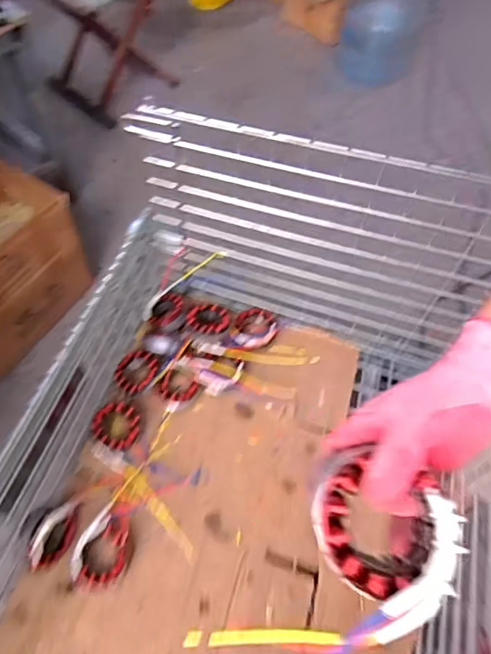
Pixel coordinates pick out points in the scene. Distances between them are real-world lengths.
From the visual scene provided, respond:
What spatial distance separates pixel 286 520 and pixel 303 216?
50.2cm

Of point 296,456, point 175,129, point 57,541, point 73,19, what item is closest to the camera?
point 175,129

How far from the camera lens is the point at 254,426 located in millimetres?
971

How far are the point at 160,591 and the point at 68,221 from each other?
691 millimetres

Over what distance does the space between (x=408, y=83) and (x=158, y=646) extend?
5.272 ft

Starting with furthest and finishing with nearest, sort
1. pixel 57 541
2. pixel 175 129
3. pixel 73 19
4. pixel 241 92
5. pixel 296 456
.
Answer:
pixel 241 92, pixel 73 19, pixel 296 456, pixel 57 541, pixel 175 129

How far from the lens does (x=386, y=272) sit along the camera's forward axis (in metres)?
0.836

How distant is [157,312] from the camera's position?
1.033 meters

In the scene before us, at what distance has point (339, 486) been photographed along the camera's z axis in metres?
0.360

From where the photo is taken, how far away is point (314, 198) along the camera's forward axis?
28.73 inches

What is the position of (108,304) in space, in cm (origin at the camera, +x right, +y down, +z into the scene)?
(-24.6, -4.3, 88.0)

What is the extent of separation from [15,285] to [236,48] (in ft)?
4.283

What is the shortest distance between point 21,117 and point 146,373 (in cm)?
82.6

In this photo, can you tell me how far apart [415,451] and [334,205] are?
466mm

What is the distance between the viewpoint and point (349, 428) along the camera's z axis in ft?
1.307

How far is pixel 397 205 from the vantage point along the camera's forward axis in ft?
2.305

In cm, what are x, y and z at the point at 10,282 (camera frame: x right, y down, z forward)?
(-47.8, -9.1, 96.9)

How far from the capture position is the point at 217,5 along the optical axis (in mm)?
1864

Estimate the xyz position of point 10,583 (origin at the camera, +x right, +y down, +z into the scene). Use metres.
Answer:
(-0.362, 0.381, 0.817)

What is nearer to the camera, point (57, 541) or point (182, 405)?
point (57, 541)

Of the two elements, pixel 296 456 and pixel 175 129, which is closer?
pixel 175 129

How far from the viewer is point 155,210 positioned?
33.78 inches

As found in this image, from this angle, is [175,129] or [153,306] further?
[153,306]
